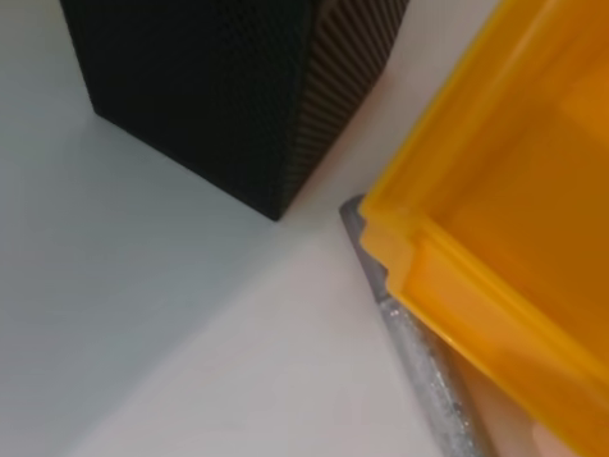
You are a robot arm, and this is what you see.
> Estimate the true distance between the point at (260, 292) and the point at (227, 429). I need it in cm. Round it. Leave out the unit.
4
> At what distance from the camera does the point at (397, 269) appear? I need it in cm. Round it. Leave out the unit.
20
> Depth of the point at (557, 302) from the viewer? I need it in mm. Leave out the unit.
239
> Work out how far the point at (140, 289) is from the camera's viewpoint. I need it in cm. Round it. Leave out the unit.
23
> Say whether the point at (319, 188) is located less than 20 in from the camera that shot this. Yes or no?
yes
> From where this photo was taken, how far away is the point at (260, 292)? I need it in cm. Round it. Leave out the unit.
23
